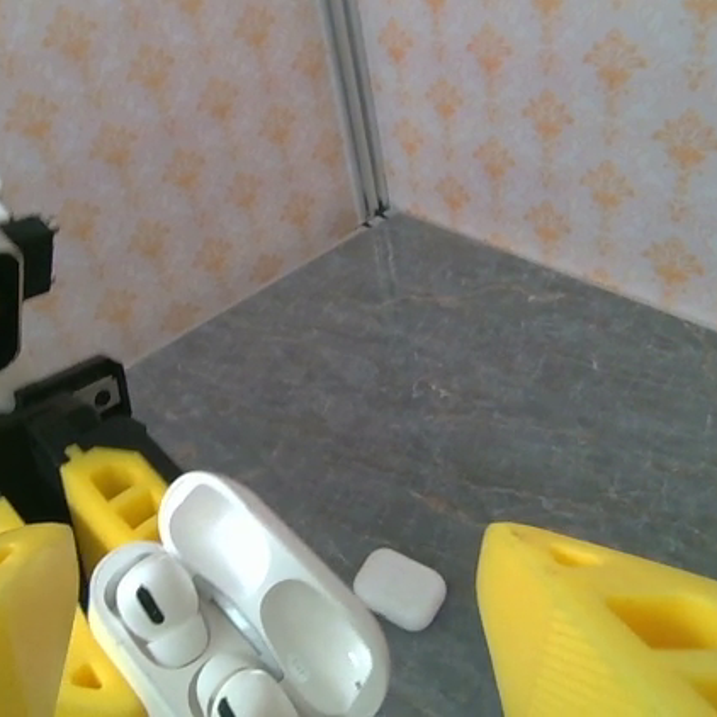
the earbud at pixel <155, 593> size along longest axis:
22 mm
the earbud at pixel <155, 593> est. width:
14 mm
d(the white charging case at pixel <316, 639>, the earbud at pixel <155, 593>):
33 mm
